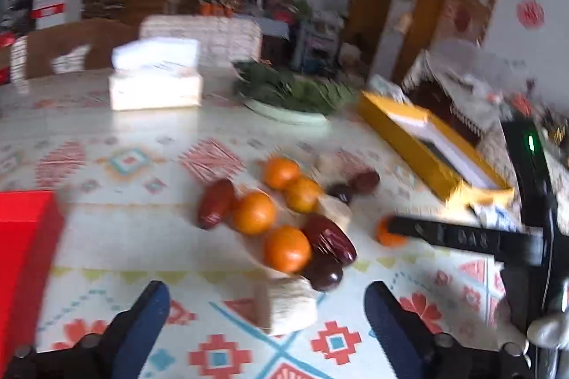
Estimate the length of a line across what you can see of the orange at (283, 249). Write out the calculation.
True span ≈ 3.3 cm
Edges: (263, 249), (310, 249)
Span in the image = 310 - 263 = 47 px
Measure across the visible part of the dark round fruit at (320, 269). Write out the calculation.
True span ≈ 2.6 cm
Edges: (311, 260), (337, 286)
Span in the image = sqrt((337 - 311)^2 + (286 - 260)^2) = 37 px
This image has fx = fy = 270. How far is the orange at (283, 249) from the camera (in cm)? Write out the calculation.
Distance from the camera = focal length * true span / span in the image = 270 * 3.3 / 47 = 19.0 cm
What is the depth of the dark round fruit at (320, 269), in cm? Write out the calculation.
Distance from the camera = focal length * true span / span in the image = 270 * 2.6 / 37 = 19.0 cm
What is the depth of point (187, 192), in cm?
24.7
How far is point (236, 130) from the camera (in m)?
0.354
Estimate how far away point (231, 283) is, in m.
0.183
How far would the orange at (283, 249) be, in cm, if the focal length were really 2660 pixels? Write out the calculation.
Distance from the camera = focal length * true span / span in the image = 2660 * 3.3 / 47 = 186.8 cm
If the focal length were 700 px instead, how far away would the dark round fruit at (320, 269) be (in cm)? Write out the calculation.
Distance from the camera = focal length * true span / span in the image = 700 * 2.6 / 37 = 49.2 cm
